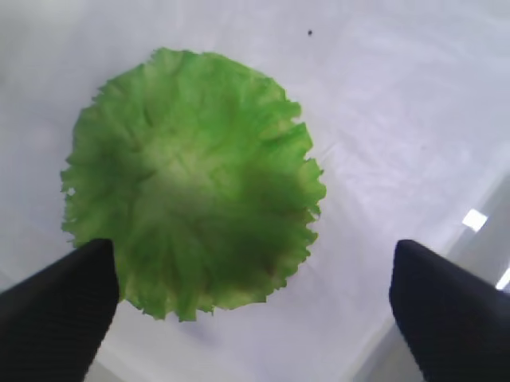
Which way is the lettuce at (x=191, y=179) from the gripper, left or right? left
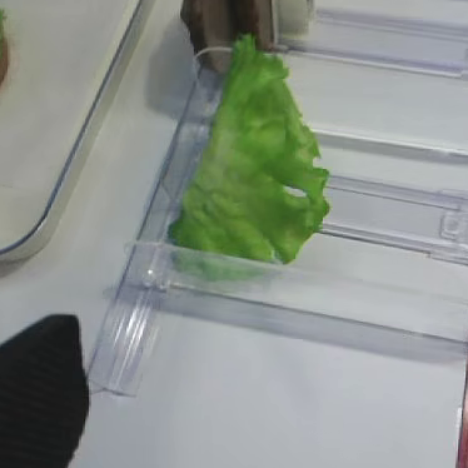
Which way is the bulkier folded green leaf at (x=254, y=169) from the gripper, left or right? left
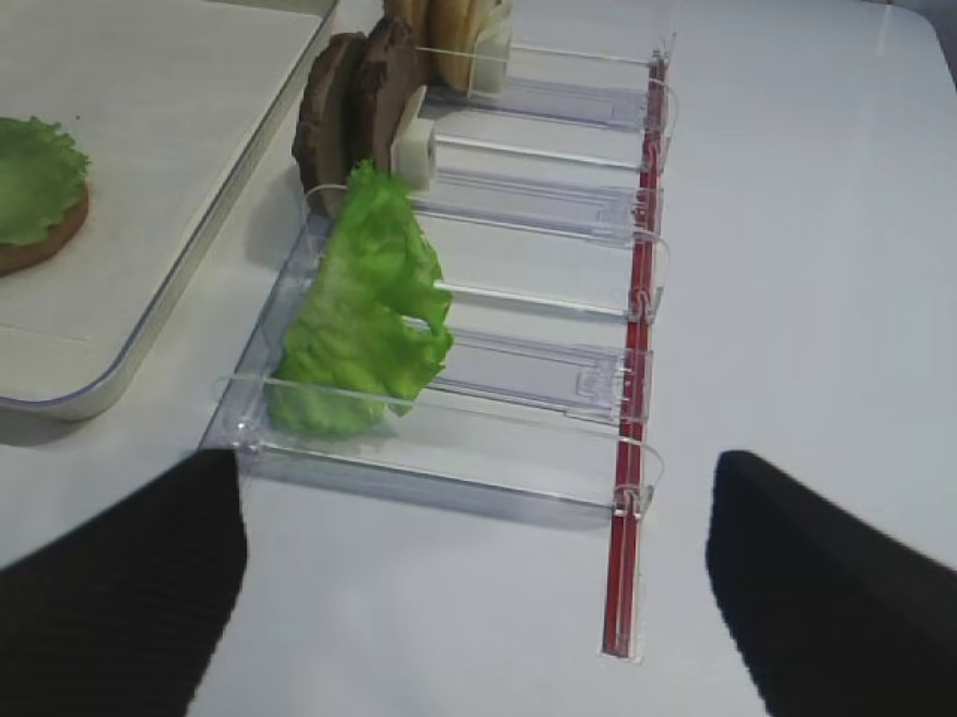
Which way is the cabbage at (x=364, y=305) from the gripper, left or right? left
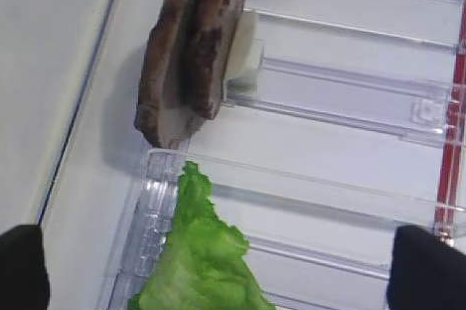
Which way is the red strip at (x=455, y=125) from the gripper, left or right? right
